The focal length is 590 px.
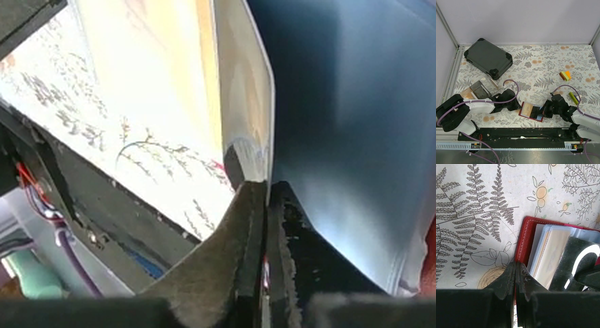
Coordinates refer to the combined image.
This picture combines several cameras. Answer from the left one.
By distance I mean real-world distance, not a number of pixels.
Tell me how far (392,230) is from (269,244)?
32mm

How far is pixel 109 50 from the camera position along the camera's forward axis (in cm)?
19.6

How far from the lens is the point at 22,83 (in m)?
0.392

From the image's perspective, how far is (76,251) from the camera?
1.792 ft

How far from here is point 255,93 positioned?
129 mm

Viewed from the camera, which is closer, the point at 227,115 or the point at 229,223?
the point at 229,223

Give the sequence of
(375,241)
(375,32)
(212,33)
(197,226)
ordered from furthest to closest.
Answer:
(197,226) > (212,33) > (375,241) > (375,32)

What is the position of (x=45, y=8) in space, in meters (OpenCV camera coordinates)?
(-0.058, -0.053, 0.203)

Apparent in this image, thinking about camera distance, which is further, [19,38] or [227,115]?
[19,38]

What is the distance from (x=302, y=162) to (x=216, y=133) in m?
0.045

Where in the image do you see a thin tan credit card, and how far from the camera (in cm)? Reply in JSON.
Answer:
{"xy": [239, 69], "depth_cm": 13.8}

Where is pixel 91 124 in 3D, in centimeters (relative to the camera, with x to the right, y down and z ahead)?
(-6.4, -2.1, 31.0)

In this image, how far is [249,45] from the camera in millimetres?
124

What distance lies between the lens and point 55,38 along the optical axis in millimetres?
284

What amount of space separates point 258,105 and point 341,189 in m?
0.026

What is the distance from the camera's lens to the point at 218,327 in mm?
44

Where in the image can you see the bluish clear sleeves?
[355, 87]

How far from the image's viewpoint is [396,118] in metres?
0.103

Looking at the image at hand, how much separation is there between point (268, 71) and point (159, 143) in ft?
0.448
